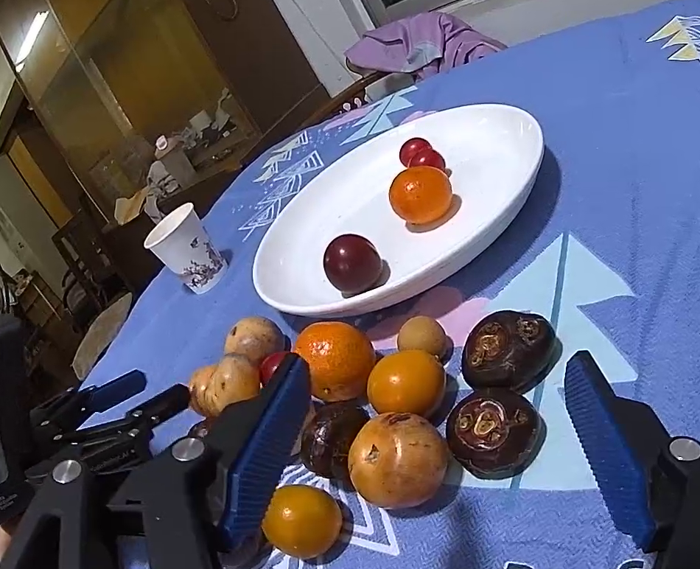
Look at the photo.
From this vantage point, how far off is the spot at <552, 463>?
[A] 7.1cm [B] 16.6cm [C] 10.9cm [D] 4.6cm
B

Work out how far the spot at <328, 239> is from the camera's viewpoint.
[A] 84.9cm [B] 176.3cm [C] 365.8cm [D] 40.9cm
D

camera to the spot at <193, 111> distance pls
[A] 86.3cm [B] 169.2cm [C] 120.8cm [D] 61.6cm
B

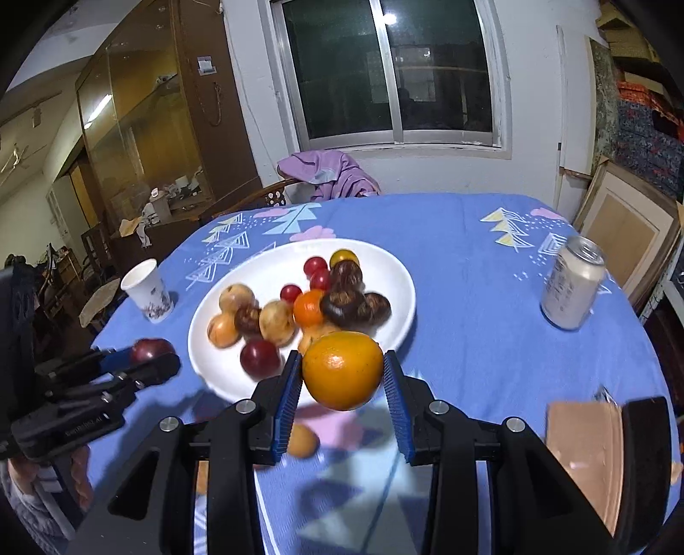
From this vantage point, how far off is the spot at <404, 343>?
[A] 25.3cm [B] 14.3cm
A

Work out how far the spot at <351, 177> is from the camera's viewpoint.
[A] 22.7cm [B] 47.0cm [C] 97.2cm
C

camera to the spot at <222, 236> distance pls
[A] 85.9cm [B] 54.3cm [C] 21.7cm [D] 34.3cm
B

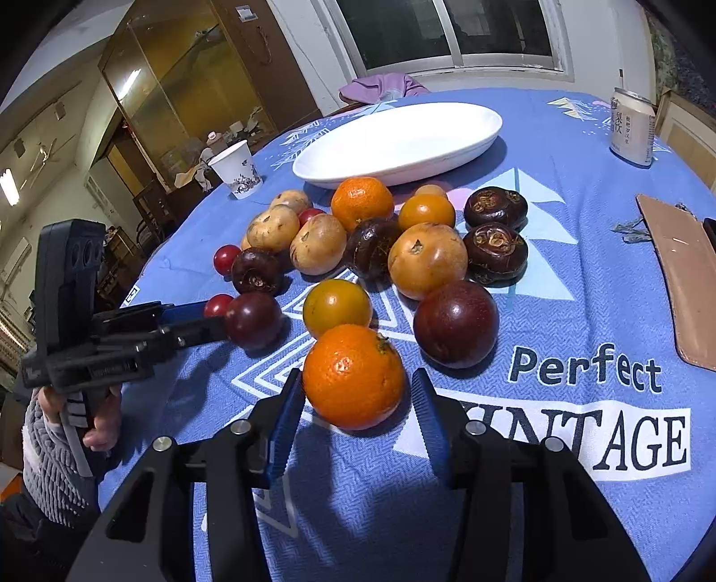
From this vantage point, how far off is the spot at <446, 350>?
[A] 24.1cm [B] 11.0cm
B

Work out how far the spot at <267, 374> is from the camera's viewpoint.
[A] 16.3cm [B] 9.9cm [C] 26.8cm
A

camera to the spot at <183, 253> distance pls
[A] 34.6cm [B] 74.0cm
A

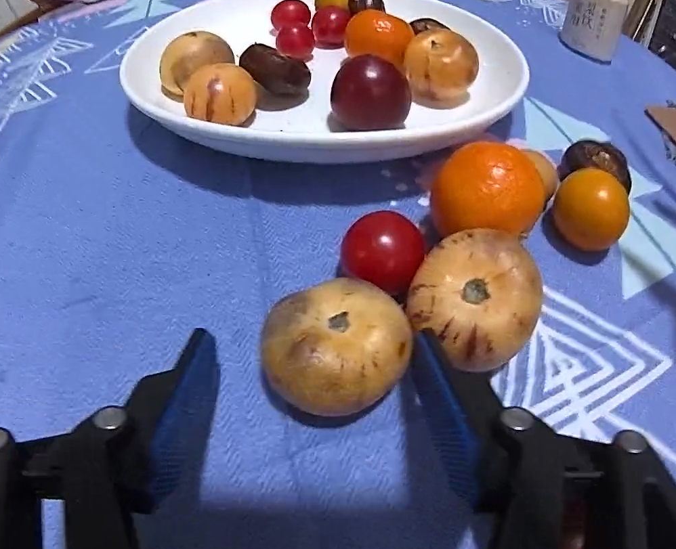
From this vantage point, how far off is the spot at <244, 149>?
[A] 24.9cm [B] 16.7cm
B

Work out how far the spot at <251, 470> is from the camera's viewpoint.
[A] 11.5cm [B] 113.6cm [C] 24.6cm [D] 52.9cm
A

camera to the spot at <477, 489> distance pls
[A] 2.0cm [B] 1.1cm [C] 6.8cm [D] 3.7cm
C

